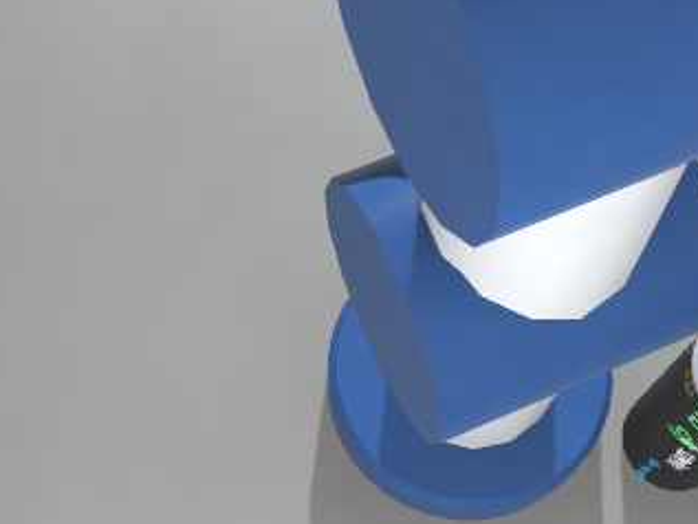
### Please give distance of the surface at (x=443, y=142) from the surface at (x=575, y=25). In mm, please. A rough figure will do. Answer in JSON.
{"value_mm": 54}

### Need to know if the surface at (x=615, y=459) is further from the camera than the surface at (x=357, y=172). Answer in JSON.
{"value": true}

### Could you tell me how far apart the surface at (x=615, y=459) and the surface at (x=657, y=135) really are? In mm, please. A rough figure will do. Answer in JSON.
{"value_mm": 376}

### How far is the surface at (x=575, y=25) from where the picture was taken? In mm, please. A rough figure will do. Answer in JSON.
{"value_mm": 279}

### Which is closest to the camera between the surface at (x=657, y=135) and the surface at (x=617, y=498)? Answer in JSON.
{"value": "surface at (x=657, y=135)"}

### Tell me: the surface at (x=443, y=142) or the surface at (x=205, y=186), which is nearer the camera? Answer in JSON.
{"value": "surface at (x=443, y=142)"}

### Tell me the distance between the surface at (x=617, y=498) and the surface at (x=205, y=186). In mm, please. A rough figure will do. Answer in JSON.
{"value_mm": 270}

